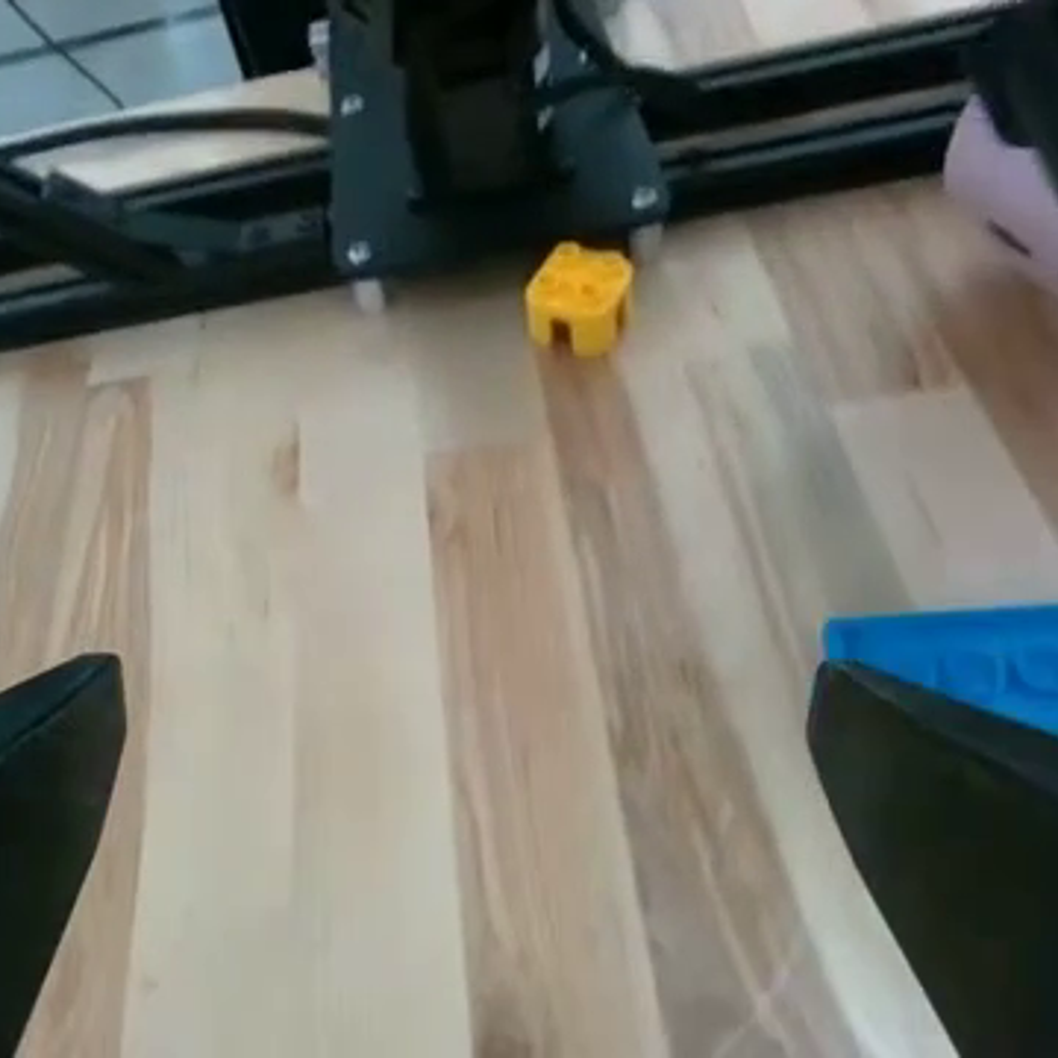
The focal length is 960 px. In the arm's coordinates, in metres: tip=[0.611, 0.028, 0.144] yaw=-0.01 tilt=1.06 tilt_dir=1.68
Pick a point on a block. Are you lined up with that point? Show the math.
Block: pixel (574, 292)
Spot straight below the gripper: (565, 1010)
Error right in the image ≈ 0.030 m
Error up in the image ≈ 0.222 m
Image right, in the arm's axes = (cos(yaw), sin(yaw)) = (cos(-0.01), sin(-0.01)) = (1.000, -0.010)
Image up, in the arm's axes = (-sin(yaw), cos(yaw)) = (0.010, 1.000)
Move = error right × image right + error up × image up = 0.030 × (1.000, -0.010) + 0.222 × (0.010, 1.000) = (0.032, 0.222) m
Target = tip + move = (0.611, 0.028) + (0.032, 0.222) = (0.643, 0.250) m
Distance to move = √(0.032² + 0.222²) = 0.224 m
Lined up (within 0.02 m)? 0.224 ≥ 0.02, so no
